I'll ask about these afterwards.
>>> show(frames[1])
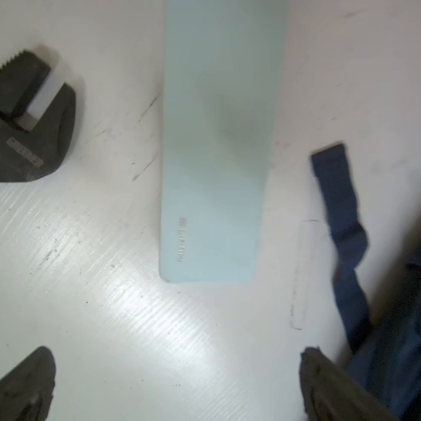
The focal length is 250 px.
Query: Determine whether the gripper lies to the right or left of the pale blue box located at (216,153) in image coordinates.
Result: left
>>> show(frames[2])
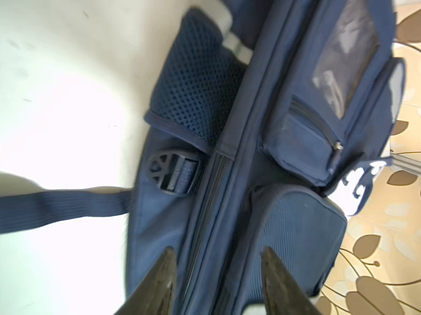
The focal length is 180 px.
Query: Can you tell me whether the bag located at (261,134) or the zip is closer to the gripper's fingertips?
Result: the zip
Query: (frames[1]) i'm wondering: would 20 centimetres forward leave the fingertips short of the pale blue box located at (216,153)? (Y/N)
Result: N
